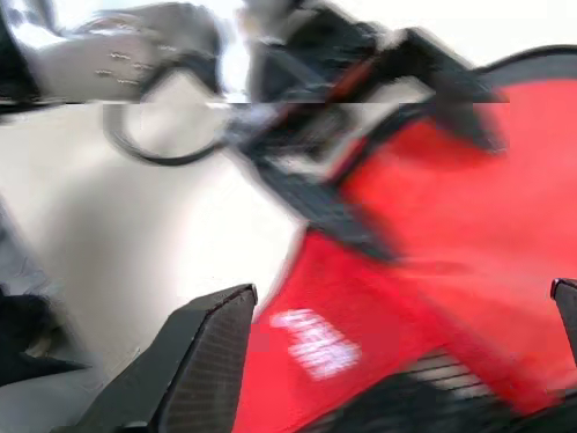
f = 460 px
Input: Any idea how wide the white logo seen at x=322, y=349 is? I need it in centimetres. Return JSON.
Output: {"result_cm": 2.0}
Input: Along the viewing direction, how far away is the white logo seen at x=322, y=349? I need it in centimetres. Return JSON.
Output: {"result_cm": 19.1}
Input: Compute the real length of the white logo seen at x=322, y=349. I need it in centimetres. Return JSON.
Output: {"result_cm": 3.4}
